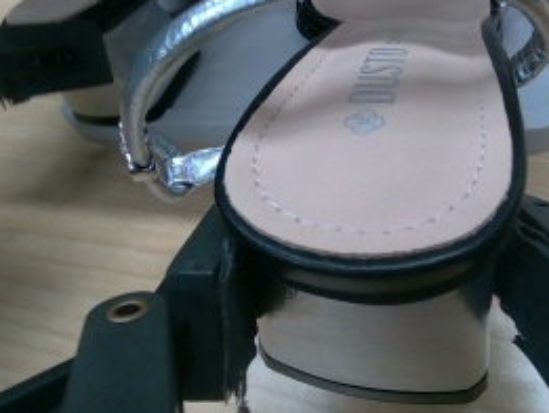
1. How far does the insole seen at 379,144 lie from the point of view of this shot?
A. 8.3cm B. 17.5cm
A
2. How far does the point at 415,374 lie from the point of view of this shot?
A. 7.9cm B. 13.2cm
A
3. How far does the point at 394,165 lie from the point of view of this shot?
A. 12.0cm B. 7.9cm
B
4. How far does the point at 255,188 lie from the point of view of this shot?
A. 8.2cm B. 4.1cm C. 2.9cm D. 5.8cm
A
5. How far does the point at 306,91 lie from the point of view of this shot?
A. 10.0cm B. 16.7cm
A
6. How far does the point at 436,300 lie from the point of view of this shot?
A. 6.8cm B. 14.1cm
A
